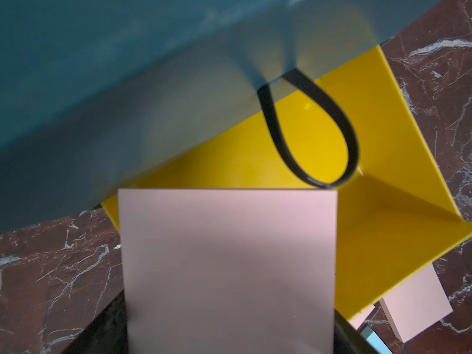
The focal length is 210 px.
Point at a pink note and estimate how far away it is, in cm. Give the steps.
Position in the image: (230, 256)
Opposite edges: (124, 275), (334, 276)
Size in pixels = sqrt((334 - 124)**2 + (276 - 275)**2) = 210 px
Real size ~ 7.2 cm
Depth = focal length * real size / size in pixels = 210 * 7.2 / 210 = 7.2 cm
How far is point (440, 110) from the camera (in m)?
0.279
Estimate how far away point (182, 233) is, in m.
0.072
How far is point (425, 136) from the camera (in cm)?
27.6
